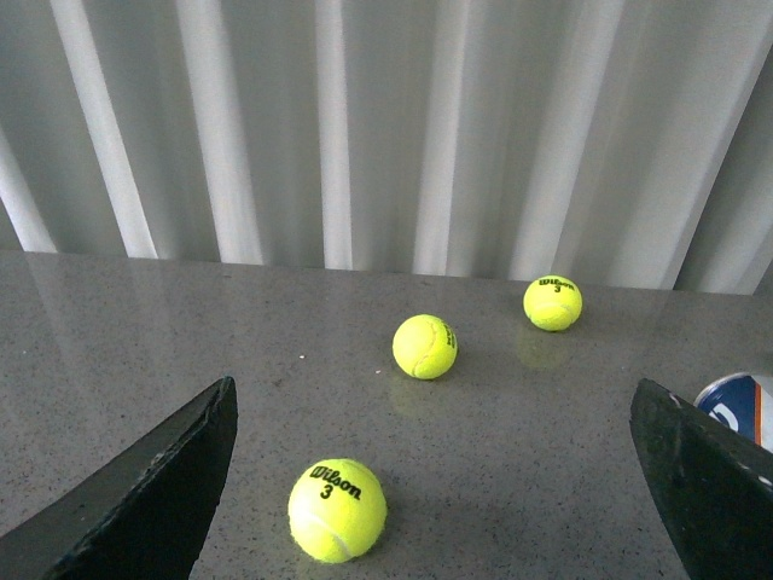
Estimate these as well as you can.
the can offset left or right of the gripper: 24.8 cm right
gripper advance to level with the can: 17.9 cm
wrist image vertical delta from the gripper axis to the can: 17.4 cm down
